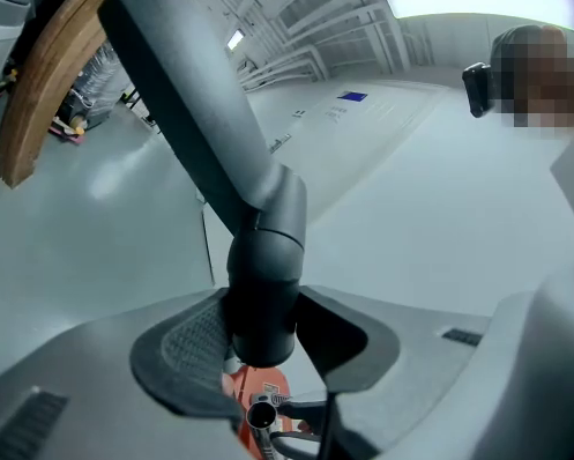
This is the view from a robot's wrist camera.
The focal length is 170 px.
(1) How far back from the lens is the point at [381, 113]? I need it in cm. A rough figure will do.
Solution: Close to 102 cm.
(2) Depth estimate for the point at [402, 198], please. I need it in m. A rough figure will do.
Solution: 0.73 m from the camera.
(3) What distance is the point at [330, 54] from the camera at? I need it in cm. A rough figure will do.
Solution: Around 167 cm.
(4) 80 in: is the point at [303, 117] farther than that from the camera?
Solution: no
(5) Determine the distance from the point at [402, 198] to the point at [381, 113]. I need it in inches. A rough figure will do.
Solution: Looks like 29 in.
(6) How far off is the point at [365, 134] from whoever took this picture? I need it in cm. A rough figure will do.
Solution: Estimated at 102 cm.
